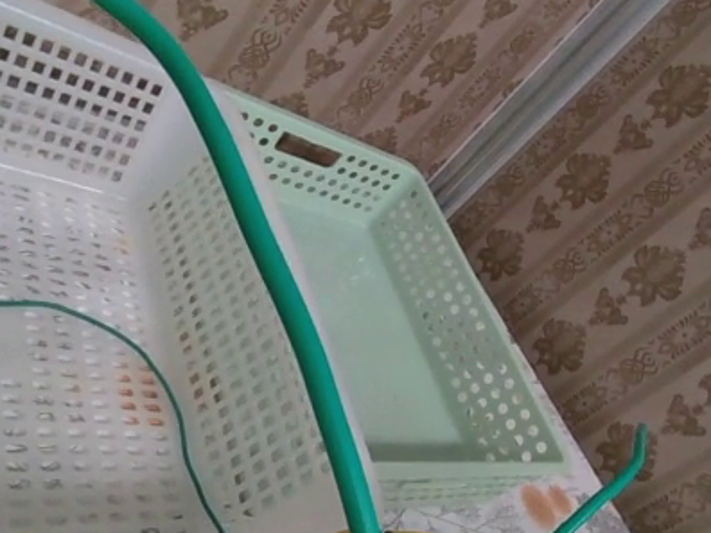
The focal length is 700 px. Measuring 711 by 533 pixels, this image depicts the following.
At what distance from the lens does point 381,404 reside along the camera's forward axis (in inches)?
21.83

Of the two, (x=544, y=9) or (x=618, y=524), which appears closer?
(x=618, y=524)

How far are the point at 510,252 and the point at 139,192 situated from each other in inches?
19.92

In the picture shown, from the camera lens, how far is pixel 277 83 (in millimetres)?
687

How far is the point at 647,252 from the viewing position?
753 millimetres

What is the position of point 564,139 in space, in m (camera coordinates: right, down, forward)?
(0.250, -0.151, 0.839)

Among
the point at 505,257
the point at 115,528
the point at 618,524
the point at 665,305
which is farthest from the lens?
the point at 505,257

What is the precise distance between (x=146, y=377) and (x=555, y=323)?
53.8 cm

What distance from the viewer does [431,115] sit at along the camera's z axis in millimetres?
826

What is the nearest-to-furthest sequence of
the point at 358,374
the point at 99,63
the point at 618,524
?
the point at 99,63 → the point at 358,374 → the point at 618,524

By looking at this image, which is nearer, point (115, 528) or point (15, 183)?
point (115, 528)

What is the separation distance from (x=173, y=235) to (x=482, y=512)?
32.2 centimetres

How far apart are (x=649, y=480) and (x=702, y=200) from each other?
0.299m

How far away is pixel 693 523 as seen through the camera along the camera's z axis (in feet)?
2.247

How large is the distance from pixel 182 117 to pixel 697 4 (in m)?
0.573

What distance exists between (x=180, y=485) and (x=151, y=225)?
193mm

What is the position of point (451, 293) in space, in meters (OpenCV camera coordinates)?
(0.087, 0.025, 0.632)

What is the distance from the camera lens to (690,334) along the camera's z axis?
711 millimetres

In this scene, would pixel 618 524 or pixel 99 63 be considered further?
pixel 618 524

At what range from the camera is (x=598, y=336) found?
781mm

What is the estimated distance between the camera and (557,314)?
0.818 meters

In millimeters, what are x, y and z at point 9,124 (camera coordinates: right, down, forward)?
(-217, -89, 448)

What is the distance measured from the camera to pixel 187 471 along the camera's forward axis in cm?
39.4
